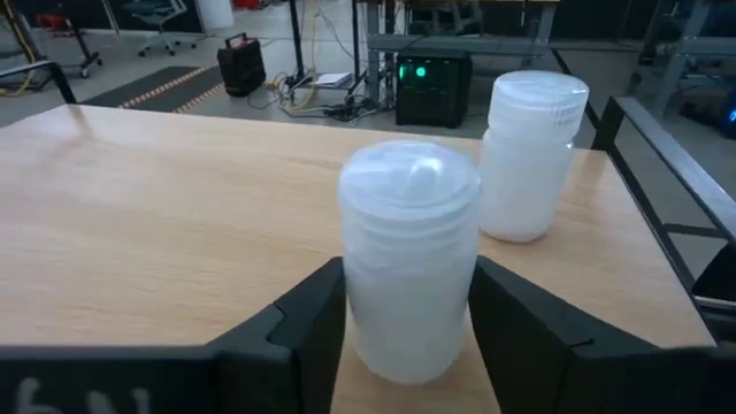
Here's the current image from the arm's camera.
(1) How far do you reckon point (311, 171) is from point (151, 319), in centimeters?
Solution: Around 12.0 cm.
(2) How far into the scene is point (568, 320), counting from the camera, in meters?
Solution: Around 0.067 m.
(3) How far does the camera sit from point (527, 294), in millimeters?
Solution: Around 79 mm.
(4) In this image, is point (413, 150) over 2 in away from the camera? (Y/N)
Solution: Y.
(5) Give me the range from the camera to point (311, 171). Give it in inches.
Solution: Around 9.1 in.
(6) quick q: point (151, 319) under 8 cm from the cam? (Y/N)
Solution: N.
